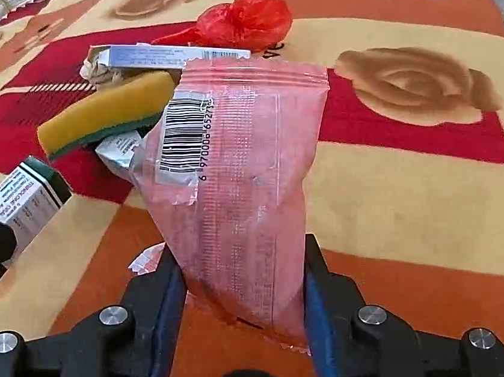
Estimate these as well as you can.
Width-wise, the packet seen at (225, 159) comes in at 0.045 meters.
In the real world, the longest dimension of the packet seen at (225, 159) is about 0.074 meters.
